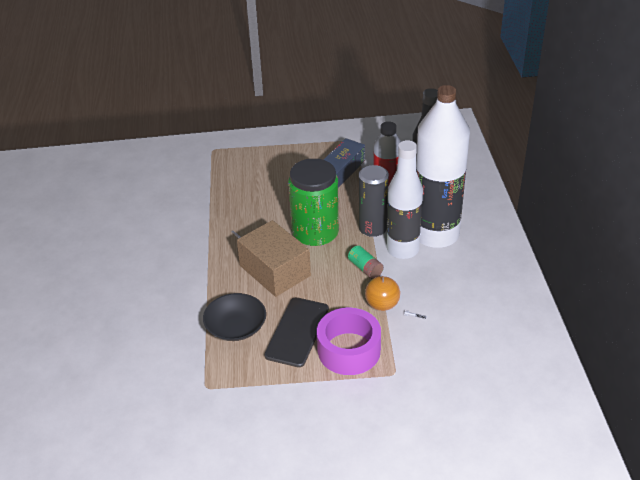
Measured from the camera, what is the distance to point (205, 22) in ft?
13.290

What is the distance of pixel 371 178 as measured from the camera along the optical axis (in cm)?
161.4

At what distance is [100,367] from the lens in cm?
148.4

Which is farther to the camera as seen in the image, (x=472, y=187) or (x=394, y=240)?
(x=472, y=187)

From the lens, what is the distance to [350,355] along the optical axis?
142.4 cm

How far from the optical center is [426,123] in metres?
1.529

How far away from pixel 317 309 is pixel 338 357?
0.143 metres

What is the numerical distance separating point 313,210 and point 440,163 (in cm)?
24.1

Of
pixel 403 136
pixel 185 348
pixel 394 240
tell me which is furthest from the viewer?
pixel 403 136

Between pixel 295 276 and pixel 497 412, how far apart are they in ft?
1.390

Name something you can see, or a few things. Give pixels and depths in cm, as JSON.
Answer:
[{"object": "box", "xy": [274, 258], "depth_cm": 156.7}, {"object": "bottle", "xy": [404, 205], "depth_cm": 156.9}]

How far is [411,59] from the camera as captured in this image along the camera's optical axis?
3772 millimetres

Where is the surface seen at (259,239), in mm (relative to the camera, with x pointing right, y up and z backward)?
(-106, 1, -1604)

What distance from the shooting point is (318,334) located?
145.9 centimetres

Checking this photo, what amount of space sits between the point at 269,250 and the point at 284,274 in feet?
0.164

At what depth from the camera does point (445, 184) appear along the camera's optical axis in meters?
1.574

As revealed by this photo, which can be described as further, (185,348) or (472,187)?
(472,187)

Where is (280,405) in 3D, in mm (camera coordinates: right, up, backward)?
(-61, -257, -1416)
